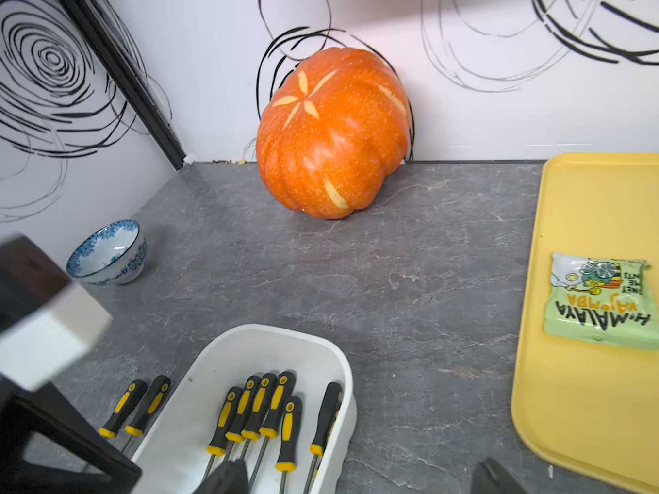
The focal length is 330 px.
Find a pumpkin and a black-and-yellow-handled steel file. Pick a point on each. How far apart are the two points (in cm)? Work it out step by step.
Pumpkin: pixel (334, 130), depth ≈ 39.1 cm
Black-and-yellow-handled steel file: pixel (137, 389), depth ≈ 38.2 cm
Difference across the image ≈ 36.9 cm
Depth difference = 39.1 - 38.2 = 0.9 cm
Distance = √(difference across the image² + depth difference²) = √(36.9² + 0.9²) = 36.9 cm
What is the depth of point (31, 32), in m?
0.553
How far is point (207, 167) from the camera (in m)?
0.725
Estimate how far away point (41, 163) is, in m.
0.587
